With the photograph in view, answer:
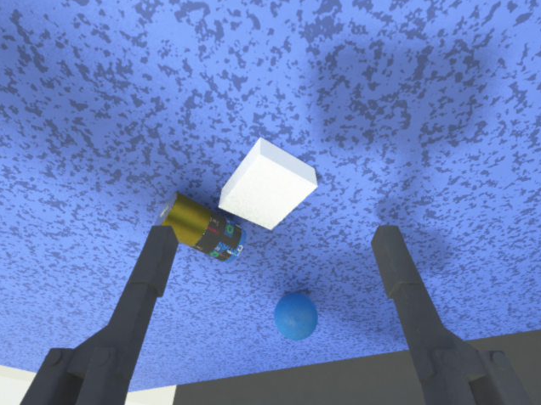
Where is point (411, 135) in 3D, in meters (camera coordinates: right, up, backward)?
(0.071, 0.034, -0.135)

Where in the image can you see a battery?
(202, 227)

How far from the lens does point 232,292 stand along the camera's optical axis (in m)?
0.254

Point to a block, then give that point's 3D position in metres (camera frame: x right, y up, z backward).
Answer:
(267, 185), at (-0.002, 0.009, -0.135)

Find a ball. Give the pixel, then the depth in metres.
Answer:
(295, 316), 0.225 metres

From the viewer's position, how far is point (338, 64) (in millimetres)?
112

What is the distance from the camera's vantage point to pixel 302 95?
121 millimetres

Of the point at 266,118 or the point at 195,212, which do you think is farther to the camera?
the point at 195,212

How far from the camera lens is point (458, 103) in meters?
0.124

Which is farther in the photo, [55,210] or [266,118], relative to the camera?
[55,210]

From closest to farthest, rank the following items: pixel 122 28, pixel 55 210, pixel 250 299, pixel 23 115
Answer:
pixel 122 28, pixel 23 115, pixel 55 210, pixel 250 299

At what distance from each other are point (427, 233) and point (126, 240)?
0.218m

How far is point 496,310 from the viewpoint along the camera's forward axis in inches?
11.09

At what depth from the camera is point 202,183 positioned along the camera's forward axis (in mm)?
158

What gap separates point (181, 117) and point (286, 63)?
0.180 feet

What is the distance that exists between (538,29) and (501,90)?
2.3 centimetres

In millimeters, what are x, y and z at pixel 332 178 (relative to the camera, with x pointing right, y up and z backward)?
(36, 14, -156)

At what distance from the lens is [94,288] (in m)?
0.249

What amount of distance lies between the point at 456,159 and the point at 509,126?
1.01 inches

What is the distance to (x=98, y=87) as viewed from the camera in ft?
0.389
